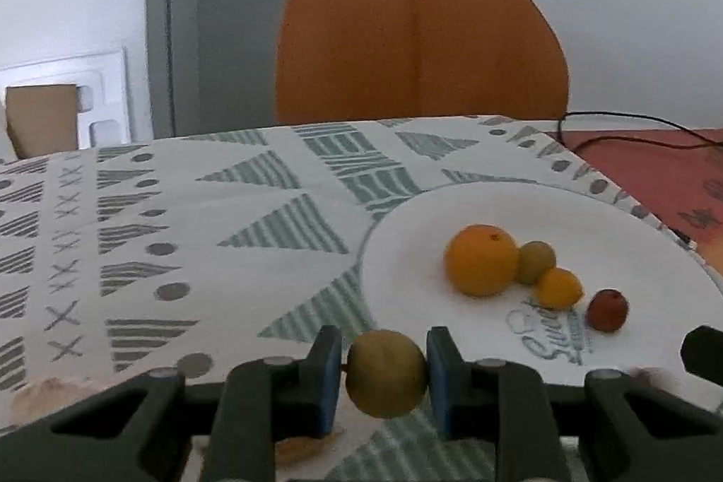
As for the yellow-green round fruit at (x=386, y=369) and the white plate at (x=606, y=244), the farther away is the white plate.
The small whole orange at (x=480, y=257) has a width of 4.2 centimetres.
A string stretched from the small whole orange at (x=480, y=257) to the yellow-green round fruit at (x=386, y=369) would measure 16.3 centimetres.
